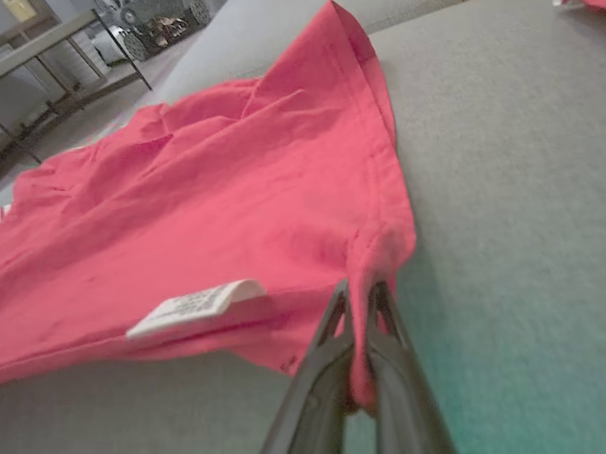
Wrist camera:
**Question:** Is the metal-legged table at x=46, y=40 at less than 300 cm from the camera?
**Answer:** yes

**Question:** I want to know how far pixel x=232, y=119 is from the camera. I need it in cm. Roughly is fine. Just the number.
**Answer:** 28

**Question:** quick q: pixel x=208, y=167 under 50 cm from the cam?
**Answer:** yes

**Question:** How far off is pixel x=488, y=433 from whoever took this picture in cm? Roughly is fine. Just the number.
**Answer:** 11

